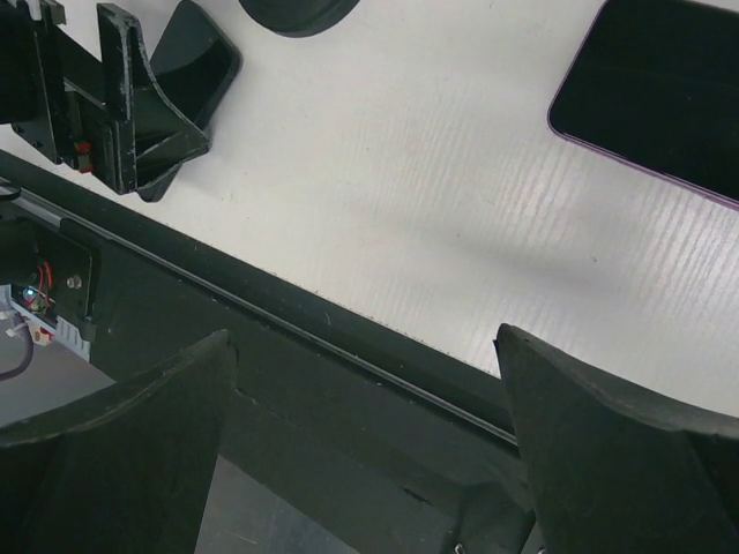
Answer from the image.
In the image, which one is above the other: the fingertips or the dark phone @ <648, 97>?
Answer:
the dark phone @ <648, 97>
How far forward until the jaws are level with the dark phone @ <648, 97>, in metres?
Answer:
0.118 metres
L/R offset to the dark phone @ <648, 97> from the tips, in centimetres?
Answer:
13.1 centimetres right
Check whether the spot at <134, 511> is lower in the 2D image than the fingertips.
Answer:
yes
